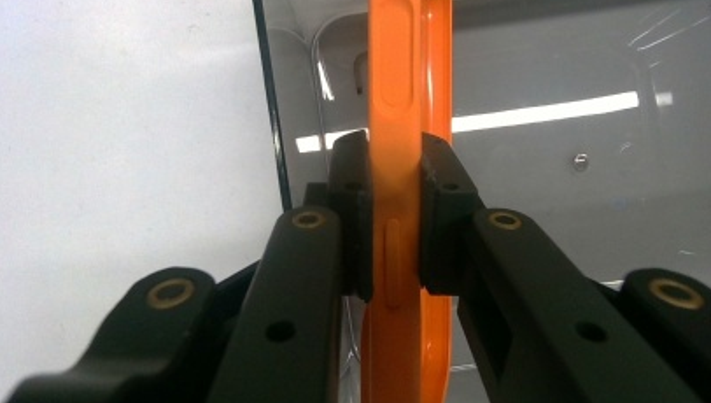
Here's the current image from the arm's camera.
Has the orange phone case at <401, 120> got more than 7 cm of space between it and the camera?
Yes
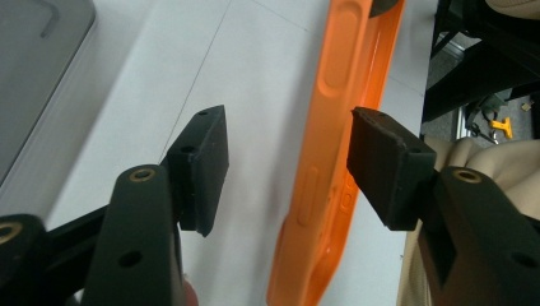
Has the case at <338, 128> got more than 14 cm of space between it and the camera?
No
